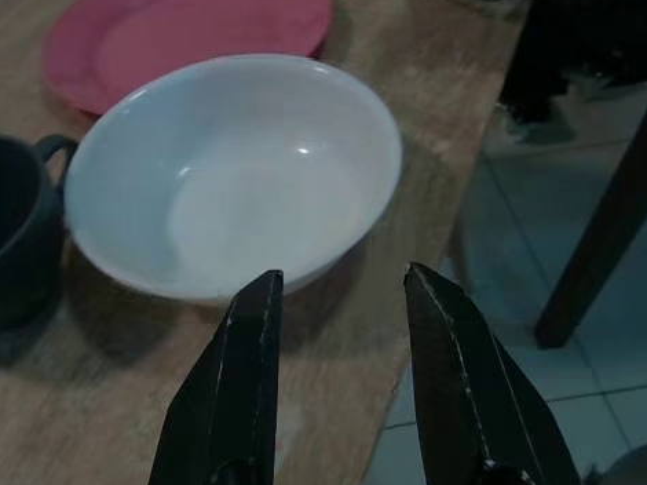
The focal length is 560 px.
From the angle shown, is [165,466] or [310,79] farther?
[310,79]

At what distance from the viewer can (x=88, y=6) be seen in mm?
430

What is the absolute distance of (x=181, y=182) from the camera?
0.305 meters

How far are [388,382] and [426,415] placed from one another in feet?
0.529

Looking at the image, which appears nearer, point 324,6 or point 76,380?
point 76,380

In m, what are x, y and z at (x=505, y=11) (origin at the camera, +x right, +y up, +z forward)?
(0.132, 0.167, 0.406)

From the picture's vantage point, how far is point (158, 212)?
29.0 centimetres

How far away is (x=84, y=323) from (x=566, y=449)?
0.801 feet

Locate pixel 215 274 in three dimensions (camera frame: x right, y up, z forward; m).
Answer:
(-0.052, -0.015, 0.272)

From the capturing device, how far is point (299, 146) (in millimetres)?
309

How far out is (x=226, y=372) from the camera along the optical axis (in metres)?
0.076

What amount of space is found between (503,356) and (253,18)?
1.276ft

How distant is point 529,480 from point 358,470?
0.171m

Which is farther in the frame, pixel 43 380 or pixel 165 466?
pixel 43 380

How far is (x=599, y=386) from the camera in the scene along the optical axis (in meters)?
0.946

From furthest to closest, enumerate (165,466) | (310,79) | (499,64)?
(499,64) → (310,79) → (165,466)

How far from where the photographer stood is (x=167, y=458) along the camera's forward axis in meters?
0.068

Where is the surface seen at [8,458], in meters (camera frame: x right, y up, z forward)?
(-0.130, -0.089, 0.229)

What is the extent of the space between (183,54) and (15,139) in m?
0.174

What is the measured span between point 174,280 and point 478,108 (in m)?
0.210

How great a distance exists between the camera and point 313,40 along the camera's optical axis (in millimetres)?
376

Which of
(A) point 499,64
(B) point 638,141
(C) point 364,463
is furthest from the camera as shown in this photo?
(B) point 638,141

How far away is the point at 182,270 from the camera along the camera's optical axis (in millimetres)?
271
